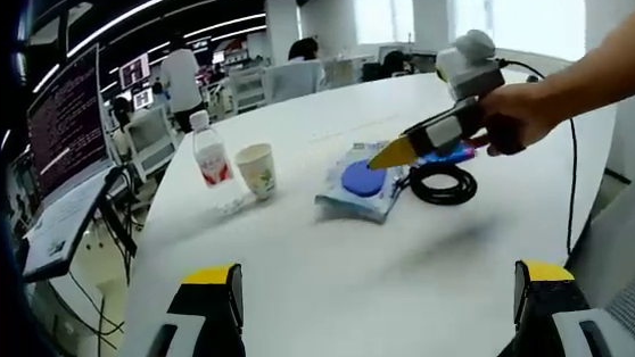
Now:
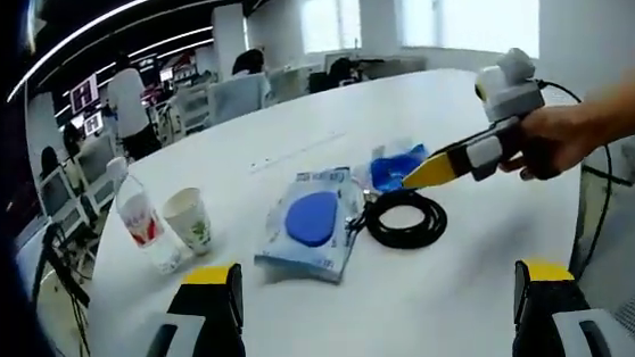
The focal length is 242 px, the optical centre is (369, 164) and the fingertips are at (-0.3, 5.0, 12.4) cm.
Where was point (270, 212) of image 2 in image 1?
[329, 169]
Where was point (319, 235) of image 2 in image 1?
[369, 189]
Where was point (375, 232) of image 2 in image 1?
[417, 191]
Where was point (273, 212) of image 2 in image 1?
[332, 170]
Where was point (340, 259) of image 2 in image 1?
[386, 207]
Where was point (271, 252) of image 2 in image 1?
[330, 196]
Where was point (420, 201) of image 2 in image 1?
[455, 171]
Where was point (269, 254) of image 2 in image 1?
[328, 196]
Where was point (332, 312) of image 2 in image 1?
[376, 249]
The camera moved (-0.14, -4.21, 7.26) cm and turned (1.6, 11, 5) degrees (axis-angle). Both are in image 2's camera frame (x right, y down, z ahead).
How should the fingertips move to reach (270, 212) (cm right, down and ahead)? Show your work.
Match in image 1: (329, 169)
Lens distortion: too large to triangulate
Depth ≈ 34.0 cm
Right of the camera ≈ -15.2 cm
Down from the camera ≈ 7.2 cm
Offset = (right, down, depth) - fingertips = (-15.2, 7.2, 34.0) - (-0.3, 5.0, 12.4) = (-14.9, 2.2, 21.6) cm
Between the fingers? no
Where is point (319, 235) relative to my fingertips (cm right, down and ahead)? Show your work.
Match in image 1: (369, 189)
Lens distortion: too large to triangulate
Depth ≈ 30.2 cm
Right of the camera ≈ -6.6 cm
Down from the camera ≈ 9.4 cm
Offset = (right, down, depth) - fingertips = (-6.6, 9.4, 30.2) - (-0.3, 5.0, 12.4) = (-6.3, 4.4, 17.8) cm
Between the fingers? no
